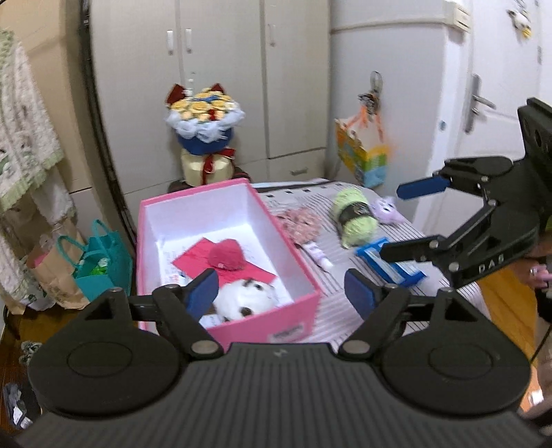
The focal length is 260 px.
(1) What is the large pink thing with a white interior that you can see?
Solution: It is an open box with some items inside.
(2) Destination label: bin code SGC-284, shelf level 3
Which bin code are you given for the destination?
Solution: SGC-284
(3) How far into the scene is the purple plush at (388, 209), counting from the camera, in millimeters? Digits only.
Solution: 556
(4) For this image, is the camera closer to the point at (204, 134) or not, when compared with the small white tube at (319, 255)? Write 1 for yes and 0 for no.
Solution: 0
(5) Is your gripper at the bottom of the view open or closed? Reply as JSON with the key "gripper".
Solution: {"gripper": "open"}
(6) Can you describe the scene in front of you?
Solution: I see an open box and several small, colorful items spread out on a pale surface, with bags nearby. White cabinets stand in the background, and a black robotic hand reaches in from the right.
